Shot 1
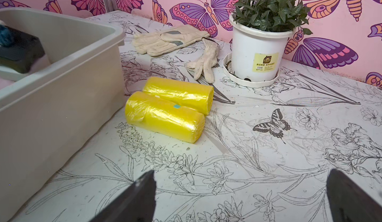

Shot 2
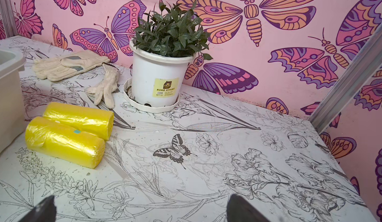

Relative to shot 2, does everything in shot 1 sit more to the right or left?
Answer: right
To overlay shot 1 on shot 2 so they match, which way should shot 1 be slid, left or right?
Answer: left
